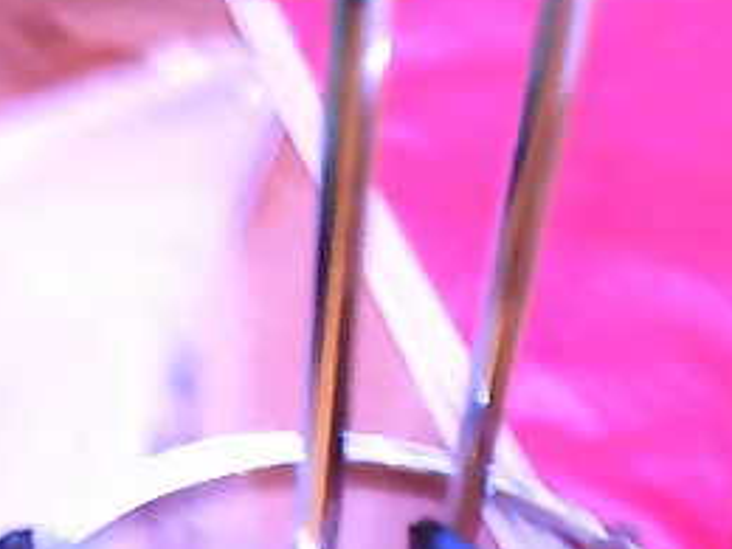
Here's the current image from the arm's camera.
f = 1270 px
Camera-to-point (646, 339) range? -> 10.9in
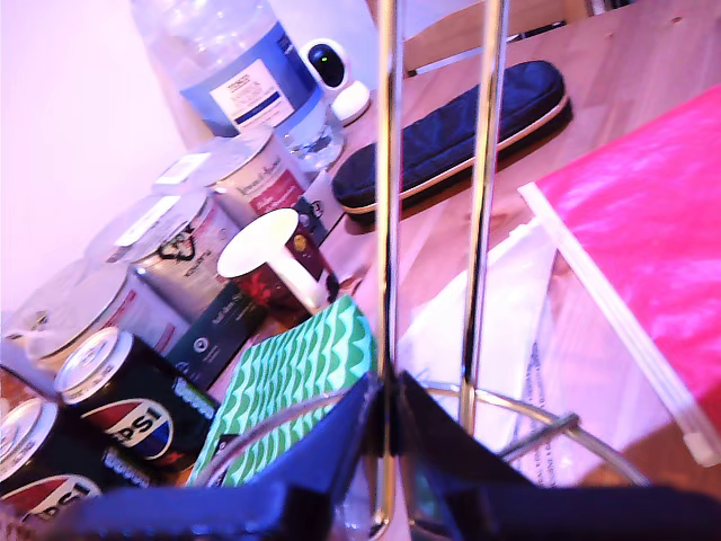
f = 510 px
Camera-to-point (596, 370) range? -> 11.0in
